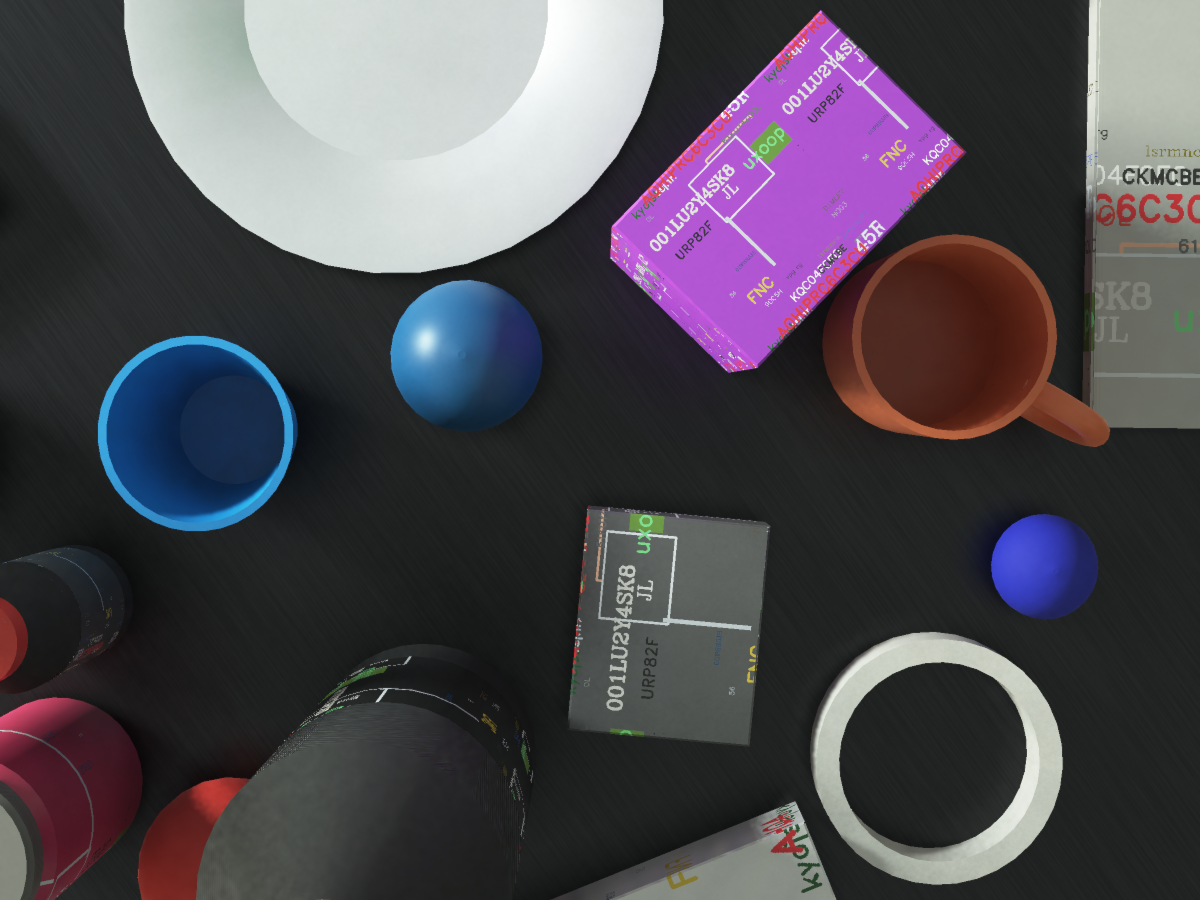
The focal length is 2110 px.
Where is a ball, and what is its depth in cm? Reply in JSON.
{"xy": [466, 355], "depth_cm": 76.3}
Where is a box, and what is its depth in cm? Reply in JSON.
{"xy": [668, 626], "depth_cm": 79.5}
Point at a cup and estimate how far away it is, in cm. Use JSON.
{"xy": [196, 433], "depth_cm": 81.7}
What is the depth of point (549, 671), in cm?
82.3
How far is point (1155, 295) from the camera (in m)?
0.805
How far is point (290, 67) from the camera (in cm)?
81.3
